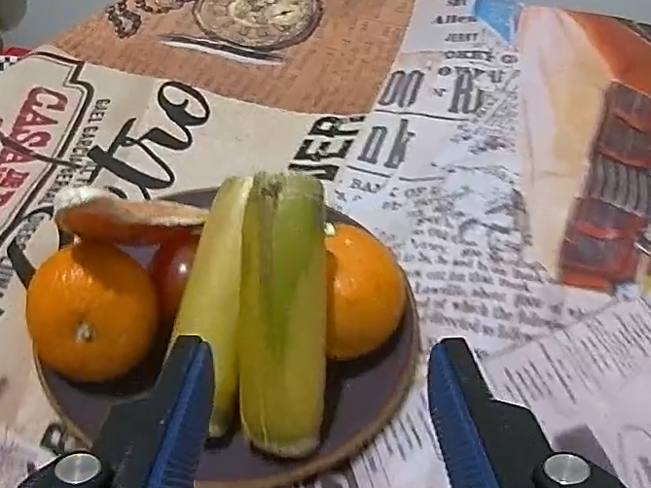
[request] Pulling a string tight with the tomato at x=174, y=261 as the anchor and the green corn-like cob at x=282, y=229 as the far end, which way does it stretch in the image, left or right?
[reply] right
[request] If the green corn-like cob and the tomato at x=174, y=261 swapped places, on which side of the green corn-like cob would the tomato at x=174, y=261 then be in the image, left or right?
[reply] right
